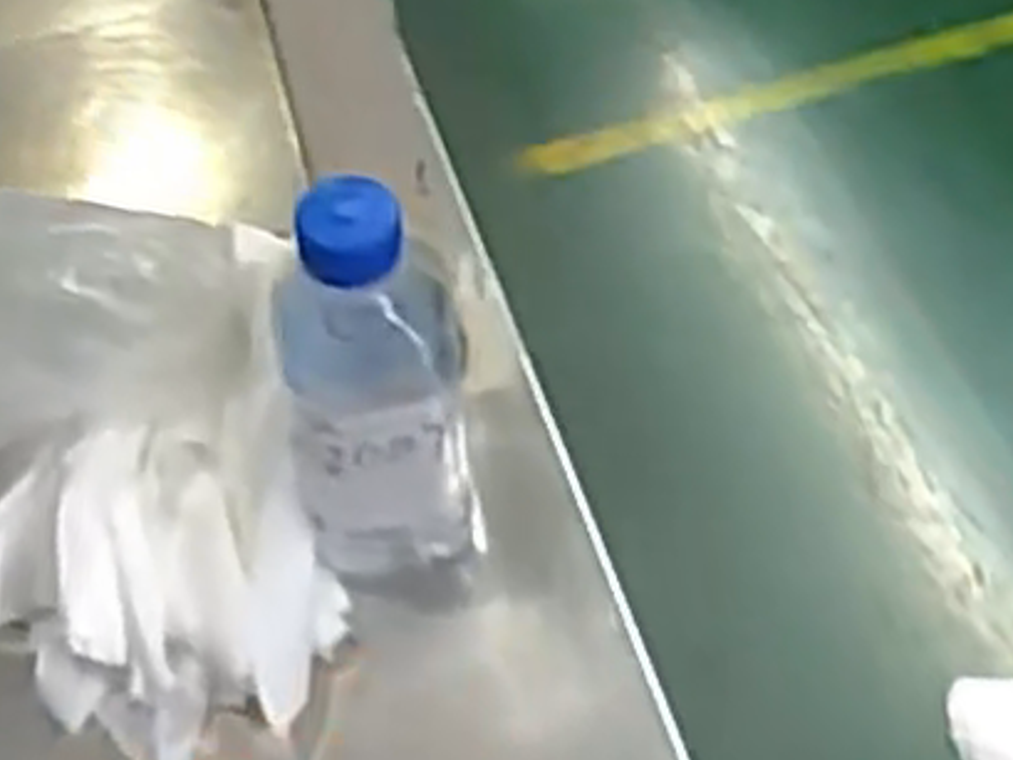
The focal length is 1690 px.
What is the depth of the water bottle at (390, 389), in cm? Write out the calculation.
Edges: (347, 174), (407, 599)
Real size ≈ 14.5 cm
Apparent size = √((407 - 347)² + (599 - 174)²) = 429 px
Depth = focal length × real size / apparent size = 1690 × 14.5 / 429 = 57.1 cm
